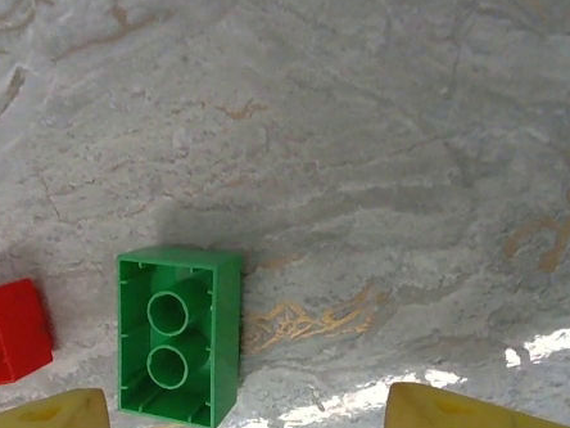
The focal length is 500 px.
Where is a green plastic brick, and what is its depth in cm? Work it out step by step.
Location: (180, 294)
Opposite edges: (119, 336), (238, 339)
Apparent size = sqrt((238 - 119)**2 + (339 - 336)**2) = 119 px
Physical size ~ 3.5 cm
Distance = focal length * physical size / apparent size = 500 * 3.5 / 119 = 14.7 cm
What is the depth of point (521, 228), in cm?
12.9
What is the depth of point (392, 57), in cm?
13.6
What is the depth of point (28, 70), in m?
0.18
